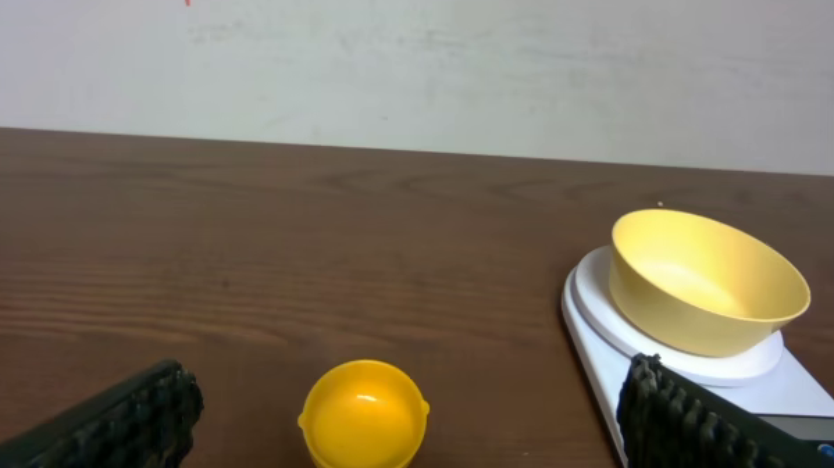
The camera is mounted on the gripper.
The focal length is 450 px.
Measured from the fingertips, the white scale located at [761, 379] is 0.301 m away.
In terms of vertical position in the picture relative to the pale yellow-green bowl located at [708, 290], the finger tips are further down.
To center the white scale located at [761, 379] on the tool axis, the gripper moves 0.223 m to the right and 0.141 m down.
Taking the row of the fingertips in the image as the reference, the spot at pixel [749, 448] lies below it.
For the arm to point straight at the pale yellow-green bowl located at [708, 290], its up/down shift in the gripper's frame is 0.118 m down.
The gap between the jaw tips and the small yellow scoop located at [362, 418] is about 0.185 m.
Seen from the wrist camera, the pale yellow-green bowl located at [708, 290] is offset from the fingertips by 0.222 m to the right.
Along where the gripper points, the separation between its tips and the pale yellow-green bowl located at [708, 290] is 0.213 m.
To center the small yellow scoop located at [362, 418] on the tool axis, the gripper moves 0.030 m to the left and 0.142 m down.
